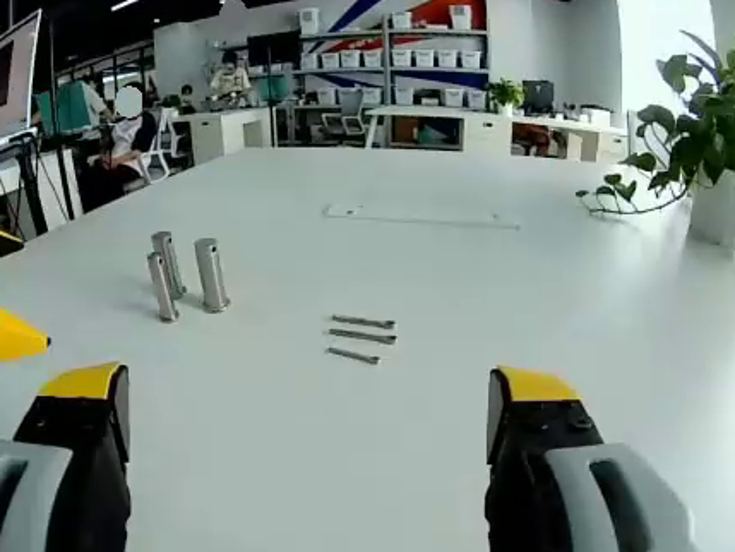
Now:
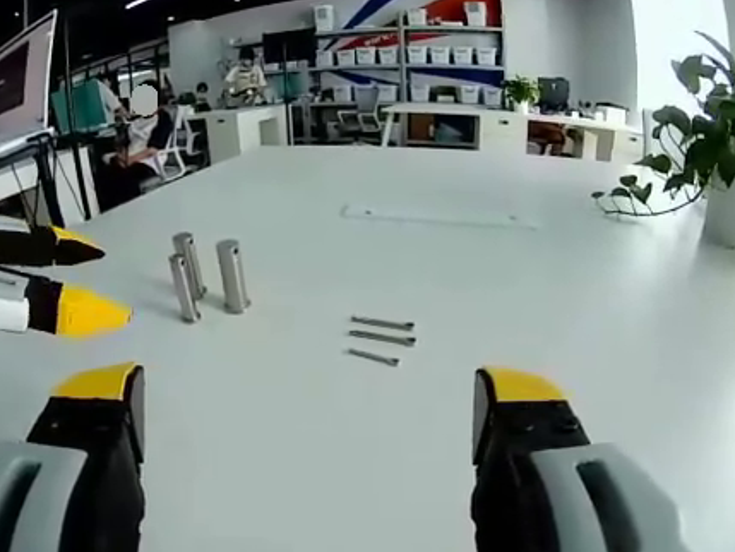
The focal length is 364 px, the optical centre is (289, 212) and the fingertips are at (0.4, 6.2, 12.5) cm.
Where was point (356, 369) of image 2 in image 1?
[339, 368]
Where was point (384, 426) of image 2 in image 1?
[367, 425]
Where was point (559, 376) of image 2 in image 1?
[567, 375]
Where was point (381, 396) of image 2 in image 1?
[365, 395]
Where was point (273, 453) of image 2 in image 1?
[254, 453]
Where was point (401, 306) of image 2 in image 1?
[383, 304]
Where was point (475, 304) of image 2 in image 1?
[459, 302]
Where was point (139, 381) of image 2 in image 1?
[123, 380]
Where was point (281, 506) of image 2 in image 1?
[264, 507]
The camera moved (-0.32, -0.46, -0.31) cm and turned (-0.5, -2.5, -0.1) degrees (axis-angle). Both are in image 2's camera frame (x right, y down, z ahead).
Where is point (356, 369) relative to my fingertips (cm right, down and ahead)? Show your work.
In image 1: (339, 368)
Lens distortion: small
Corrected for the turn = (339, 368) rotated by (0.5, 2.5, 0.1) degrees = (355, 365)
Parallax in y = 365 − 369 = -4 px, too small to triangulate
Estimated depth ≈ 23.9 cm
Right of the camera ≈ 4.7 cm
Down from the camera ≈ 11.1 cm
Offset = (right, down, depth) − fingertips = (4.7, 11.1, 23.9) − (0.4, 6.2, 12.5) = (4.3, 4.9, 11.4) cm
Between the fingers? no
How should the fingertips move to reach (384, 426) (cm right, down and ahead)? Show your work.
In image 1: (367, 425)
Lens distortion: too large to triangulate
Estimated depth ≈ 18.7 cm
Right of the camera ≈ 5.7 cm
Down from the camera ≈ 12.9 cm
Offset = (right, down, depth) − fingertips = (5.7, 12.9, 18.7) − (0.4, 6.2, 12.5) = (5.3, 6.7, 6.2) cm
Between the fingers? no
